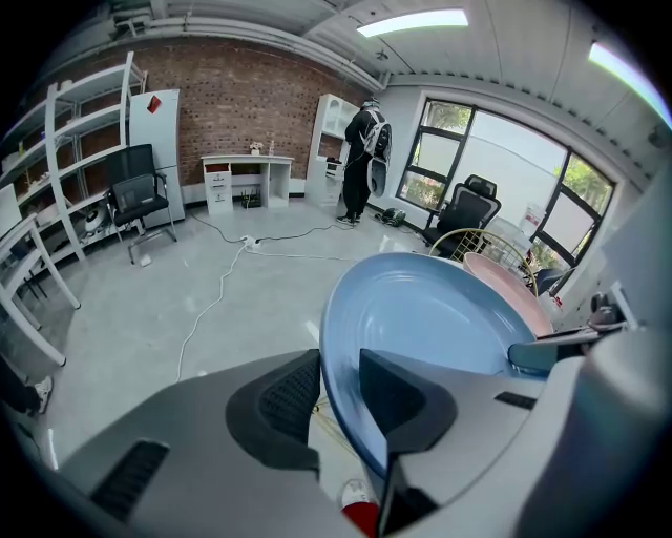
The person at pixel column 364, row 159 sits 1.68 metres from the camera.
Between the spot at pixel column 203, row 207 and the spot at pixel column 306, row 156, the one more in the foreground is the spot at pixel column 203, row 207.
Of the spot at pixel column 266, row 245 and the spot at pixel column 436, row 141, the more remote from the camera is the spot at pixel column 436, row 141.
